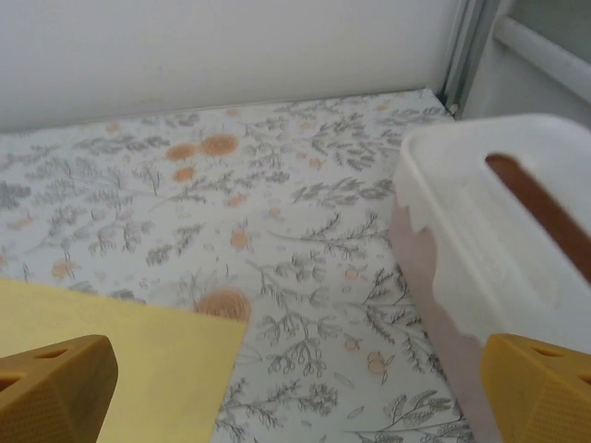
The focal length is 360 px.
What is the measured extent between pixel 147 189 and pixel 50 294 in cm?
12.2

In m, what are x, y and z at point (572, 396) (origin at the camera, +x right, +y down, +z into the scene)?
(0.050, 0.032, 0.065)

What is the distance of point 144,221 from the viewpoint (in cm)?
31.6

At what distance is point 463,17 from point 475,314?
414mm

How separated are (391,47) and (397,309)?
36.1 centimetres

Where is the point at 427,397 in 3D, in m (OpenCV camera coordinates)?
(0.076, 0.102, 0.210)

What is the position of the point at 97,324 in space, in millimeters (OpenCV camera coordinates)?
(-137, 71, 249)

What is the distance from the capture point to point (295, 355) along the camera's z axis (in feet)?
0.75

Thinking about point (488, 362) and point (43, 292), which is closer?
point (488, 362)

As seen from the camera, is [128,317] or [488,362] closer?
[488,362]

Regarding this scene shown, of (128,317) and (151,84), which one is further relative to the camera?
(151,84)

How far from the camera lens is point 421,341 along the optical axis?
0.23 m

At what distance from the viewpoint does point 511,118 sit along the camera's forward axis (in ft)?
0.80

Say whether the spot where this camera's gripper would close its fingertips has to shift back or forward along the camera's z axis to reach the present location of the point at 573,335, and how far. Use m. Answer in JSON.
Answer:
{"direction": "forward", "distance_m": 0.052}

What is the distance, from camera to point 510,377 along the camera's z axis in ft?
0.27

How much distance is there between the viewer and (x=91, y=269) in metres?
0.28

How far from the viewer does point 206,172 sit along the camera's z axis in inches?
14.16

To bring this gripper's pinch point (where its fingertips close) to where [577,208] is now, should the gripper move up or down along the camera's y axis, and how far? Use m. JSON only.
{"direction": "up", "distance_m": 0.041}

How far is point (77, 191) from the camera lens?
345mm

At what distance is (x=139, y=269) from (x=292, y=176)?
0.16 m

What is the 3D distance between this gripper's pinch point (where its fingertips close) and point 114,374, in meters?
0.05

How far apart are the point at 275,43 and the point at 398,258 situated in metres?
0.32

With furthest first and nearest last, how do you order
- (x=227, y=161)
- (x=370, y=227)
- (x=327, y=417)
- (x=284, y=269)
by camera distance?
1. (x=227, y=161)
2. (x=370, y=227)
3. (x=284, y=269)
4. (x=327, y=417)

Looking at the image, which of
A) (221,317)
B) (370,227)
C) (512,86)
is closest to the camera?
(221,317)

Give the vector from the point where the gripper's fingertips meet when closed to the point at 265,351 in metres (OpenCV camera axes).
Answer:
(-0.020, 0.049, 0.138)

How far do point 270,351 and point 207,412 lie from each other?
0.05 meters

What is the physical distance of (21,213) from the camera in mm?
327
